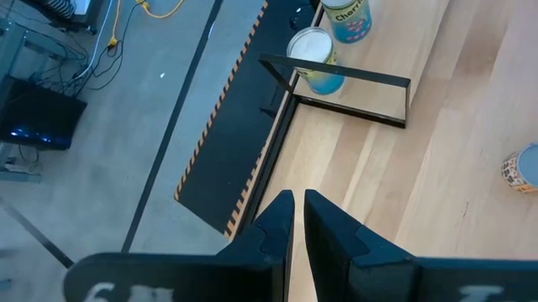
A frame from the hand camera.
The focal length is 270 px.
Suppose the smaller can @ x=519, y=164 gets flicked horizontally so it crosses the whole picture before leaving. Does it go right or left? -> Left.
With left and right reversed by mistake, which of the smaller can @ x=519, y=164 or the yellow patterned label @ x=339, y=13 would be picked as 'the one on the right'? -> The yellow patterned label.
